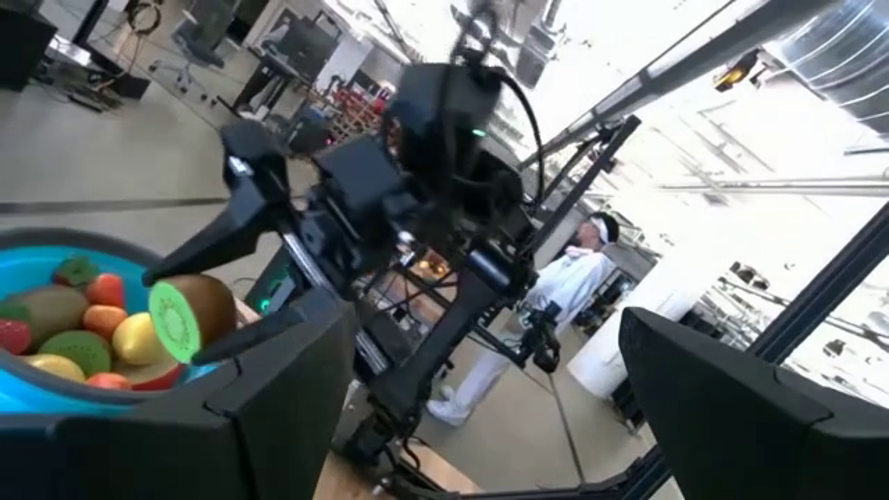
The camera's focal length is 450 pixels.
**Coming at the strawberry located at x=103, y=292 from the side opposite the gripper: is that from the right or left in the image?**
Left.

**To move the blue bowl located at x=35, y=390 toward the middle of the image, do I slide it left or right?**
Right.

